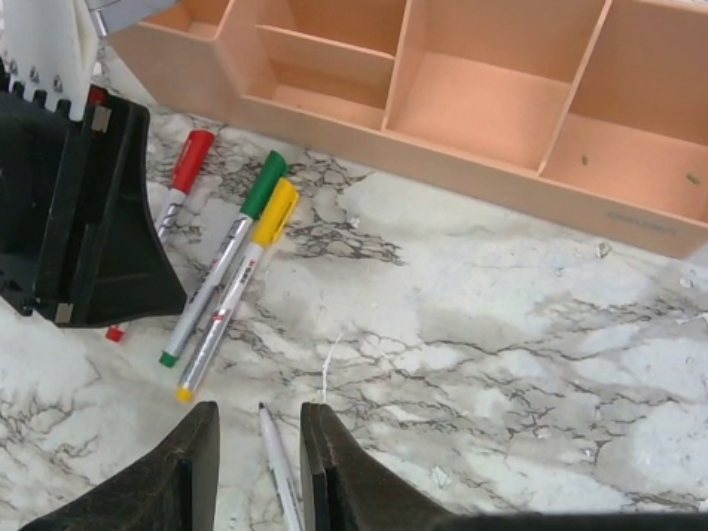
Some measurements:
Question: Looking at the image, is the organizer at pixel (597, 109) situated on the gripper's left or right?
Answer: Right.

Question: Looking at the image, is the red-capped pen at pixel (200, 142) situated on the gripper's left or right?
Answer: Left.

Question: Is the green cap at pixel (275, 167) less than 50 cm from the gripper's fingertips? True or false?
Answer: True.

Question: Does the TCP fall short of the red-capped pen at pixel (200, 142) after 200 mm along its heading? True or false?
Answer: True.

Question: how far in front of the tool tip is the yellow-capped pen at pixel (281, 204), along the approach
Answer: 19.4 cm.

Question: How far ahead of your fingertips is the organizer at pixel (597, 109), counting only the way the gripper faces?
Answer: 20.2 cm.

